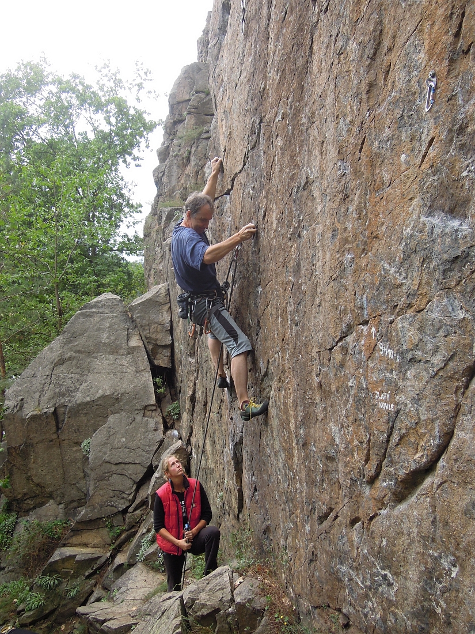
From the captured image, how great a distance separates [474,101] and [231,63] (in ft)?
15.1

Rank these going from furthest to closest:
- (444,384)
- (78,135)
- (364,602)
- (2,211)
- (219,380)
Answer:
(78,135), (2,211), (219,380), (364,602), (444,384)

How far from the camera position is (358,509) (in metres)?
2.85

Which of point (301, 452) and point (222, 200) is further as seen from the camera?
point (222, 200)

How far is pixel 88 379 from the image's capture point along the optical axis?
10.3 m

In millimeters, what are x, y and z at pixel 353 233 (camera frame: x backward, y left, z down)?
(-2932, -759, -550)

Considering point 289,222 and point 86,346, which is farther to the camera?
point 86,346

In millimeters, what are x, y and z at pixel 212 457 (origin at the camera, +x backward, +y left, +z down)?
(-6879, 381, 2168)

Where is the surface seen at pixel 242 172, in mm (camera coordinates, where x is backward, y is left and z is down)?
(-5203, -54, -1680)

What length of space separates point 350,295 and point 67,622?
8863mm

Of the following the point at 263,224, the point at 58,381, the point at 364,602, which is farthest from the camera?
the point at 58,381

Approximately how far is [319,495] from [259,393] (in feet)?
4.67

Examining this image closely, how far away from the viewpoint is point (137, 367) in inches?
417

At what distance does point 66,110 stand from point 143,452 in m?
21.2

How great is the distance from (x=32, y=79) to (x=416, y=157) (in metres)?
27.7

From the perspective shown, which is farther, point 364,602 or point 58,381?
point 58,381

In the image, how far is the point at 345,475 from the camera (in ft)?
9.80

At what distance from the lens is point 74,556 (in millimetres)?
8906

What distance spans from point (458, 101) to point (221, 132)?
4700mm

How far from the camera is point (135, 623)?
5.98 m

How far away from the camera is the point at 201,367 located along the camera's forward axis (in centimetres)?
778

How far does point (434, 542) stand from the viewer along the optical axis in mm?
2170

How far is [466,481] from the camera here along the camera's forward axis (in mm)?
2025
